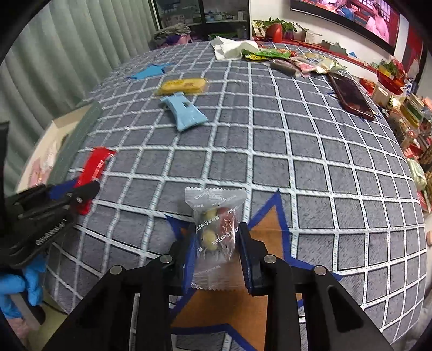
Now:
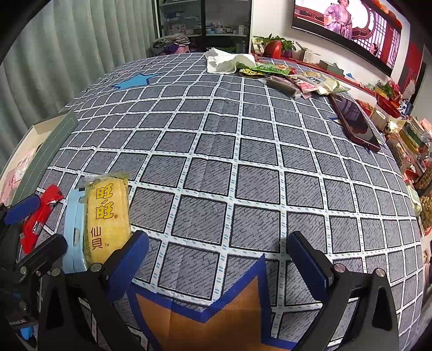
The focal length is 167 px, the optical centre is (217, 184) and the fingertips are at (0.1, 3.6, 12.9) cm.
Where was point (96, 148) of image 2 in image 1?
[129, 128]
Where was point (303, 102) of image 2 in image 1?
[303, 80]
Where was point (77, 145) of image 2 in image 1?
[108, 128]
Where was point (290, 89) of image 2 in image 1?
[291, 70]
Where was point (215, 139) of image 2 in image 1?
[233, 113]
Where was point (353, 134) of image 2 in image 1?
[348, 106]
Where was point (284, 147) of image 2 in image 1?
[288, 116]
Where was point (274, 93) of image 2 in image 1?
[278, 74]
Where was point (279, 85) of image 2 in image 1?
[281, 67]
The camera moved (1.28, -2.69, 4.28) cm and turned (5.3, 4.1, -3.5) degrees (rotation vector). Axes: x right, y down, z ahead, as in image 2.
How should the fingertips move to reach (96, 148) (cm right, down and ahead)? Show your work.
In image 1: (129, 128)
Lens distortion: too large to triangulate
Estimated depth ≈ 16.5 cm
Right of the camera ≈ -15.1 cm
Down from the camera ≈ -4.5 cm
Offset = (right, down, depth) − fingertips = (-15.1, -4.5, 16.5) − (0.1, 3.6, 12.9) = (-15.2, -8.1, 3.6) cm
Would closing now pinch that exact spot? no
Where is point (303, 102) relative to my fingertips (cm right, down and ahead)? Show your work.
In image 1: (303, 80)
Lens distortion: too large to triangulate
Estimated depth ≈ 23.0 cm
Right of the camera ≈ 14.6 cm
Down from the camera ≈ -13.9 cm
Offset = (right, down, depth) − fingertips = (14.6, -13.9, 23.0) − (0.1, 3.6, 12.9) = (14.5, -17.5, 10.1) cm
Would closing now pinch that exact spot? no
